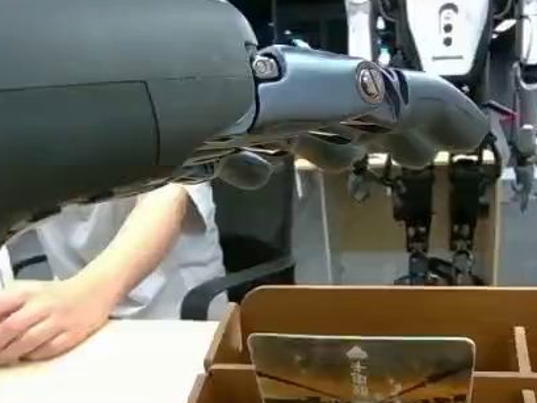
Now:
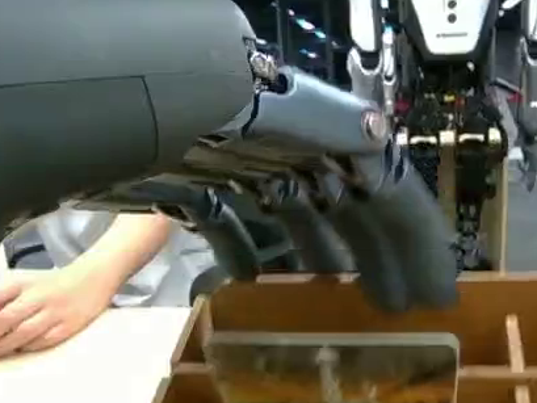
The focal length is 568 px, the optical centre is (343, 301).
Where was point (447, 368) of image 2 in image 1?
[463, 366]
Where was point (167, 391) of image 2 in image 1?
[203, 386]
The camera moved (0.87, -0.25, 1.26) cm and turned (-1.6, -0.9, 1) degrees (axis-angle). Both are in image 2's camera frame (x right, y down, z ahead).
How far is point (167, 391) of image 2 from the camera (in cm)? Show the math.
In image 1: (203, 386)
Lens distortion: small
Corrected for the turn = (203, 386) rotated by (1.6, 0.9, -1) degrees = (214, 372)
Parallax in x = 214 - 167 = 47 px
Pixels from centre = 214 - 343 = -129 px
Depth = (focal length * move right - pixels from centre * move ahead) / parallax = (568 * 0.87 - (-129) * 1.26) / 47 = (494.16 - (-162.54)) / 47 = 656.7 / 47 = 14.0 cm
